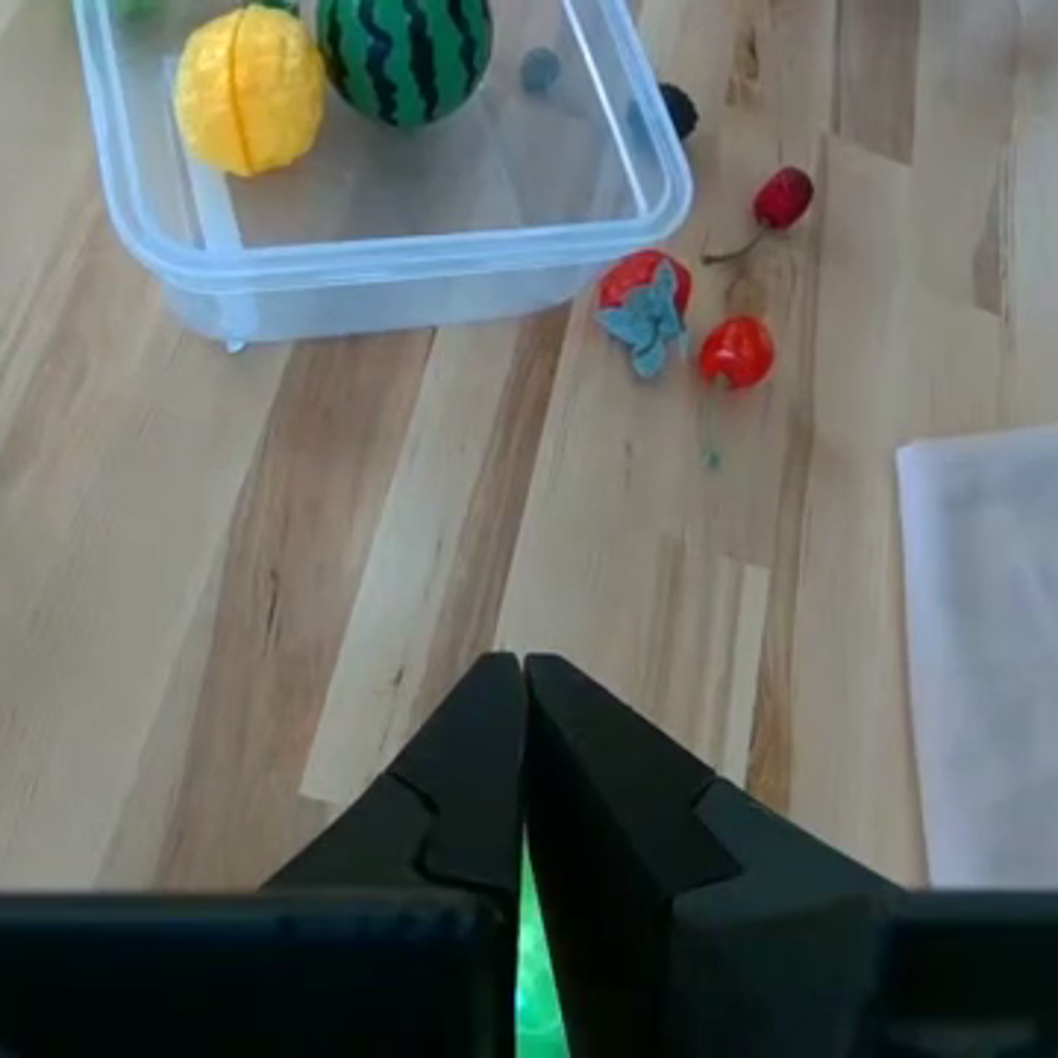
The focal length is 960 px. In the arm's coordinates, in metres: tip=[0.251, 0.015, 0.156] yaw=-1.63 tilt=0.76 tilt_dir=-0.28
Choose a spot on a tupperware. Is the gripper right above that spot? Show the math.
Tupperware: at (389, 248)
Where the gripper would land: (364, 834)
Error right in the image ≈ -0.006 m (measured parallel to the ground, though from here the point appears right of the landing spot)
Error up in the image ≈ 0.147 m
Image right, in the arm's axes = (cos(yaw), sin(yaw)) = (cos(-1.63), sin(-1.63)) = (-0.059, -0.998)
Image up, in the arm's axes = (-sin(yaw), cos(yaw)) = (0.998, -0.059)
Move = error right × image right + error up × image up = -0.006 × (-0.059, -0.998) + 0.147 × (0.998, -0.059) = (0.147, -0.003) m
Goal = tip + move = (0.251, 0.015) + (0.147, -0.003) = (0.398, 0.012) m
Distance to move = √(0.147² + (-0.003)²) = 0.147 m
Lined up (within 0.02 m)? 0.147 ≥ 0.02, so no
